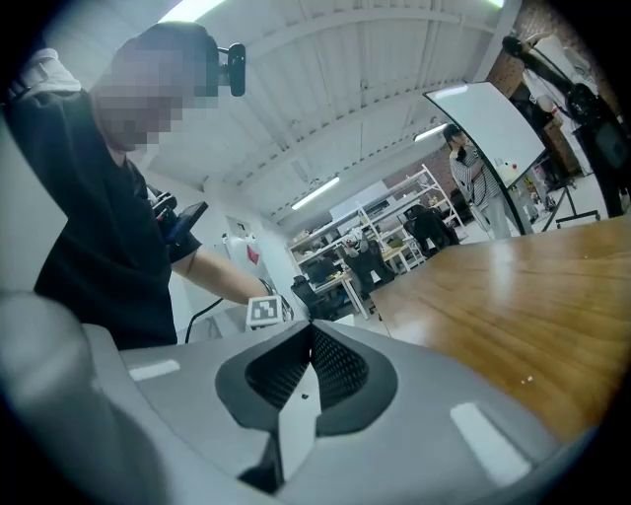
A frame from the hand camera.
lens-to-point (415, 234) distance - 187cm.
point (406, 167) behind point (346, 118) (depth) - 152cm.
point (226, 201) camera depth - 178cm.
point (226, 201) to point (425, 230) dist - 268cm.
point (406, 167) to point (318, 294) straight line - 388cm.
